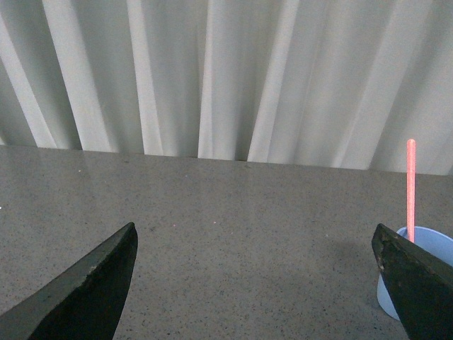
TCP line-up move for the blue cup @ column 433, row 241 ... right 24.4cm, down 17.1cm
fingertips to the blue cup @ column 433, row 241 along approach axis ... 17.6cm
